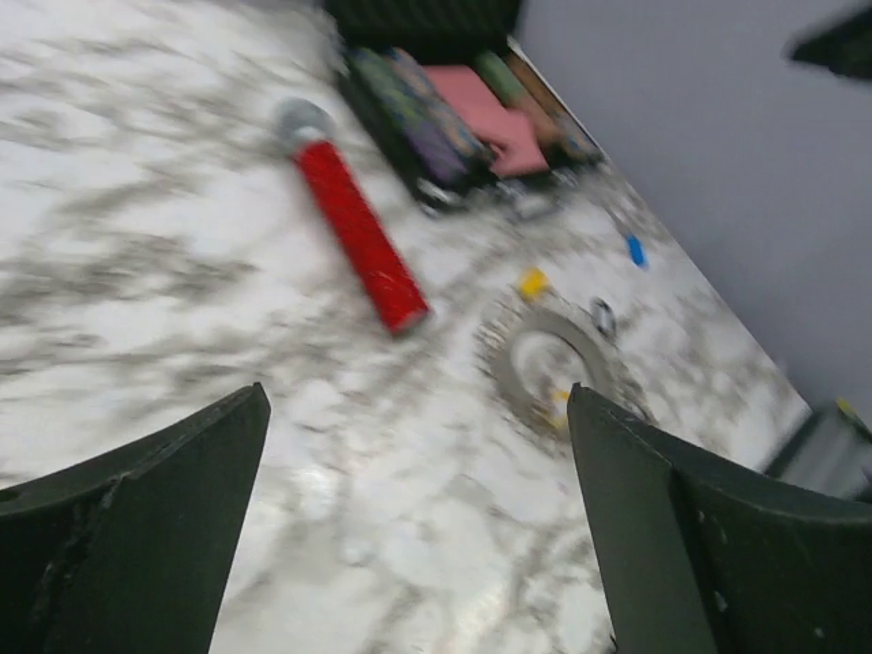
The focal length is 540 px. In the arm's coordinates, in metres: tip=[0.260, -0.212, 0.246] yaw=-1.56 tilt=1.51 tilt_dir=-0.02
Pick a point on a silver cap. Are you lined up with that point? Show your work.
Silver cap: pixel (304, 123)
Spot straight below the gripper: (270, 568)
Error right in the picture: about -0.044 m, after correcting for the viewing angle (in raw pixels, the point is right of the landing spot)
Error up in the picture: about 0.343 m
Picture right, in the arm's axes = (cos(yaw), sin(yaw)) = (cos(-1.56), sin(-1.56)) = (0.011, -1.000)
Picture up, in the arm's axes = (-sin(yaw), cos(yaw)) = (1.000, 0.011)
Move = error right * picture right + error up * picture up = -0.044 * (0.011, -1.000) + 0.343 * (1.000, 0.011) = (0.343, 0.048) m
Goal = tip + move = (0.260, -0.212) + (0.343, 0.048) = (0.603, -0.164) m
Distance to move = sqrt(0.343^2 + 0.048^2) = 0.346 m
Lined up (within 0.02 m)? 0.346 >= 0.02, so no
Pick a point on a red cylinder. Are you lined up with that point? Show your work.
Red cylinder: pixel (391, 289)
Spot straight below the gripper: (270, 568)
Error right in the picture: about 0.051 m
Error up in the picture: about 0.202 m
Picture right, in the arm's axes = (cos(yaw), sin(yaw)) = (cos(-1.56), sin(-1.56)) = (0.011, -1.000)
Picture up, in the arm's axes = (-sin(yaw), cos(yaw)) = (1.000, 0.011)
Move = error right * picture right + error up * picture up = 0.051 * (0.011, -1.000) + 0.202 * (1.000, 0.011) = (0.203, -0.049) m
Goal = tip + move = (0.260, -0.212) + (0.203, -0.049) = (0.463, -0.261) m
Distance to move = sqrt(0.203^2 + (-0.049)^2) = 0.209 m
Lined up (within 0.02 m)? 0.209 >= 0.02, so no
